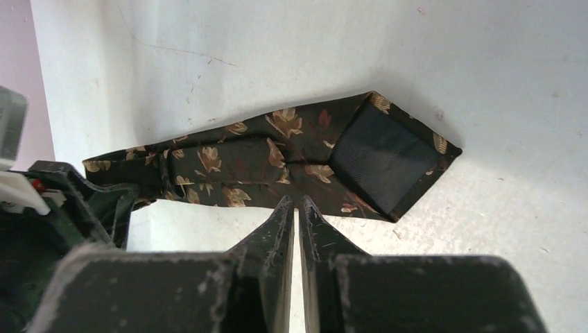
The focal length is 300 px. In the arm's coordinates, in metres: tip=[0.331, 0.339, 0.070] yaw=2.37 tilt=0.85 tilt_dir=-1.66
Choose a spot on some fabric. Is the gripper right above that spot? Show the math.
Fabric: pixel (344, 150)
Going straight down, the gripper lands at: (340, 179)
Error right in the picture ~ 0.001 m
Error up in the picture ~ 0.018 m
Picture right, in the arm's axes = (cos(yaw), sin(yaw)) = (cos(2.37), sin(2.37)) = (-0.717, 0.697)
Picture up, in the arm's axes = (-sin(yaw), cos(yaw)) = (-0.697, -0.717)
Move = error right * picture right + error up * picture up = 0.001 * (-0.717, 0.697) + 0.018 * (-0.697, -0.717) = (-0.013, -0.012) m
Target = tip + move = (0.331, 0.339) + (-0.013, -0.012) = (0.318, 0.327) m
Length of the move = sqrt((-0.013)**2 + (-0.012)**2) = 0.018 m
Lined up (within 0.02 m)? 0.018 < 0.02, so yes
